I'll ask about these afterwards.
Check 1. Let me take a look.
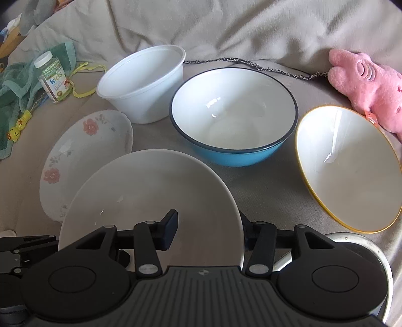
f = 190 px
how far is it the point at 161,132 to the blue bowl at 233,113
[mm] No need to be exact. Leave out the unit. 108
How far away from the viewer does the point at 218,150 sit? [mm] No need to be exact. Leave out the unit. 161
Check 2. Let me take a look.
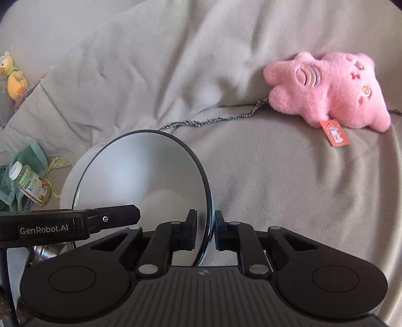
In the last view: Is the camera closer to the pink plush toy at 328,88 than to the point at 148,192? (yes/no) No.
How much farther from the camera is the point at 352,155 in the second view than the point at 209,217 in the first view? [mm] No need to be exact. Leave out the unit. 88
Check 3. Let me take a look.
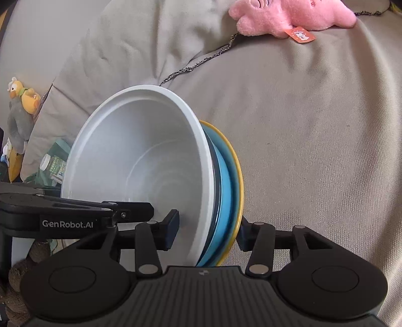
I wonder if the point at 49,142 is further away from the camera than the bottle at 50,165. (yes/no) Yes.
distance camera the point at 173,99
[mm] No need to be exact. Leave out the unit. 98
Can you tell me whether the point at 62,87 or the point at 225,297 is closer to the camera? point at 225,297
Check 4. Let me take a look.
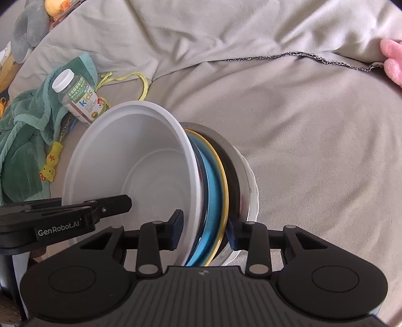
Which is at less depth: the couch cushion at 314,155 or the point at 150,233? point at 150,233
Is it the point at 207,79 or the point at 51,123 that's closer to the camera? point at 207,79
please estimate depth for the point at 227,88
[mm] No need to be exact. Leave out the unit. 307
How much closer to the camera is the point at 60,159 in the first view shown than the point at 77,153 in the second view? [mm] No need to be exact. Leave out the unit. 275
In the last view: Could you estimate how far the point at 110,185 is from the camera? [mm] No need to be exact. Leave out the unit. 160
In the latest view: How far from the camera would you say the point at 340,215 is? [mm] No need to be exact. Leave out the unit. 184
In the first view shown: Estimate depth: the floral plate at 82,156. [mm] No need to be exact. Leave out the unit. 269
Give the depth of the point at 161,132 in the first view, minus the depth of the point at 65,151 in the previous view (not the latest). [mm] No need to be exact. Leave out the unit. -348
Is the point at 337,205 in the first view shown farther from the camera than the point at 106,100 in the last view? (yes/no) No.
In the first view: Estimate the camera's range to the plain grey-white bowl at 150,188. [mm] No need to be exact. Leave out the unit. 160
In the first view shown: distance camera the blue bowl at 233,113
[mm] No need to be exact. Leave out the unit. 255
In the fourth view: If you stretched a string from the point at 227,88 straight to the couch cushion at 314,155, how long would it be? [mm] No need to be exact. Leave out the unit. 185
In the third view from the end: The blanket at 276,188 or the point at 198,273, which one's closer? point at 198,273
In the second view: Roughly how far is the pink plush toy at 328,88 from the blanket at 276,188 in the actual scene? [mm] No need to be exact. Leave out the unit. 182
